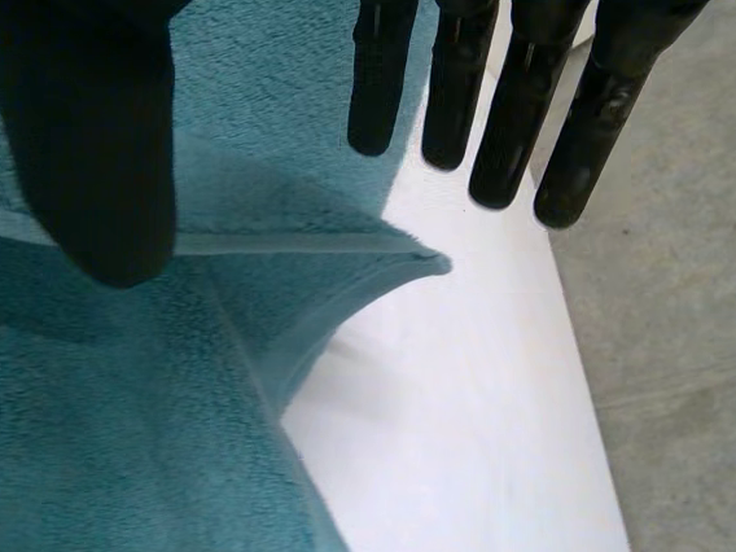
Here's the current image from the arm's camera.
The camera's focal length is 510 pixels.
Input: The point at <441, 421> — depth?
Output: 33.7 cm
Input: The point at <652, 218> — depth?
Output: 64.8 cm
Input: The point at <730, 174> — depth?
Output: 60.1 cm
